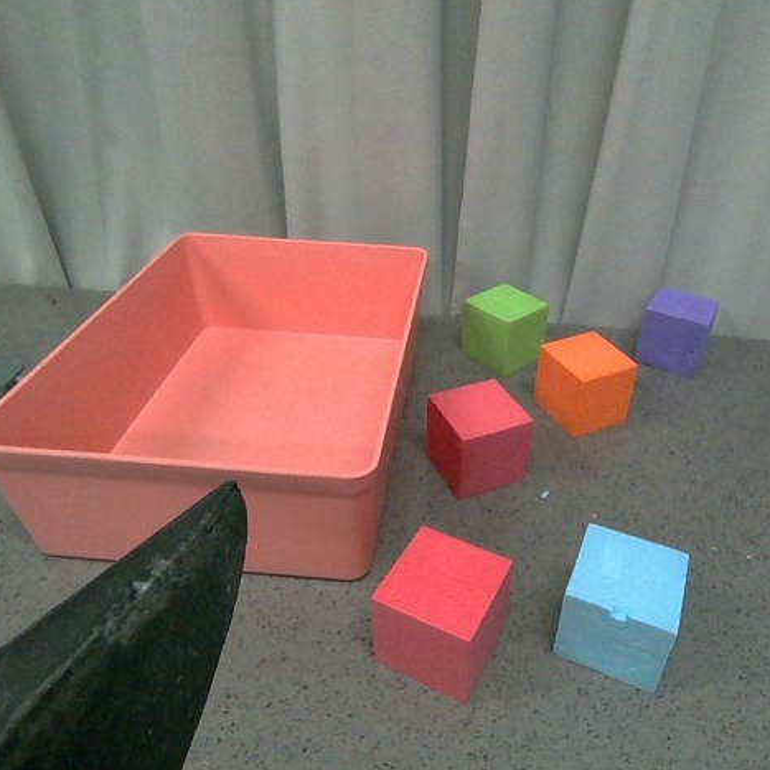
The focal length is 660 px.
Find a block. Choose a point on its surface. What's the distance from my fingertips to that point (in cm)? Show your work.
Where the fingertips would meet: at (522, 506), depth ≈ 10.2 cm
Block: at (441, 604), depth ≈ 34.7 cm
Forward = object depth - fingertip depth = 34.7 - 10.2 = 24.5 cm
Right of the fingertips ≈ -1.8 cm
Down from the fingertips ≈ 9.6 cm
Total distance = √(forward² + right² + down²) = √(24.5² + (-1.8)² + 9.6²) = 26.4 cm
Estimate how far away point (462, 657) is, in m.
0.34
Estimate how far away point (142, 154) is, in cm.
68.5
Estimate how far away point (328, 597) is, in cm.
41.6
